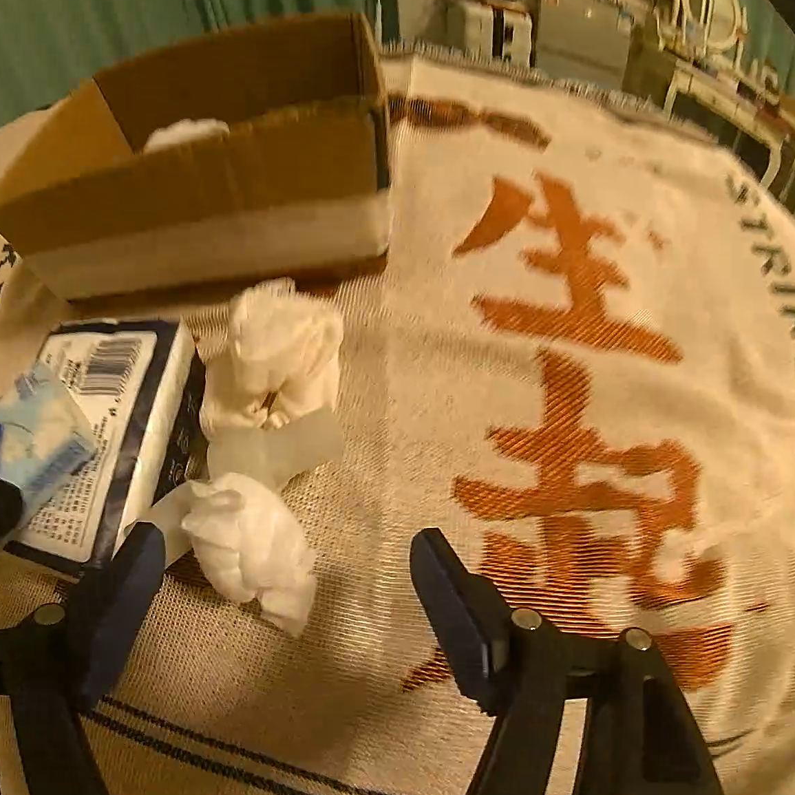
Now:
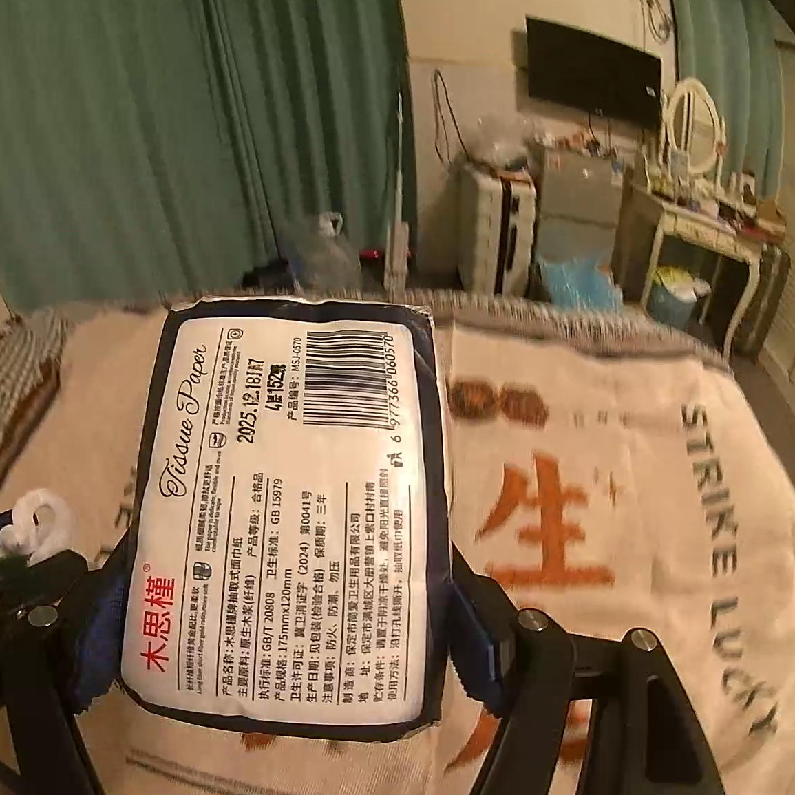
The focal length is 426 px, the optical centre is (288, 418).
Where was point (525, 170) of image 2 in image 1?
[519, 1]
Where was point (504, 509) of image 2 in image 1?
[497, 223]
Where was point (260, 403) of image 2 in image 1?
out of view
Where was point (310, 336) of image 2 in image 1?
out of view
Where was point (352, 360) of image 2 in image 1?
out of view
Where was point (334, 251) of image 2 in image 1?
hidden
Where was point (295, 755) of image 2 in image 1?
hidden
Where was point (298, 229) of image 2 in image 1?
hidden
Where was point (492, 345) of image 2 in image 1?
[468, 79]
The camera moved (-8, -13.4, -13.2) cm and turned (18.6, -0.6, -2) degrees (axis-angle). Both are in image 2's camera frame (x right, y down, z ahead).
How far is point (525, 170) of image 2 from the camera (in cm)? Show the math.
In image 1: (519, 1)
Lens distortion: too large to triangulate
Depth ~ 130.4 cm
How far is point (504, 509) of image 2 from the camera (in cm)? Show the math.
In image 1: (497, 223)
Lens distortion: too large to triangulate
Depth ~ 38.6 cm
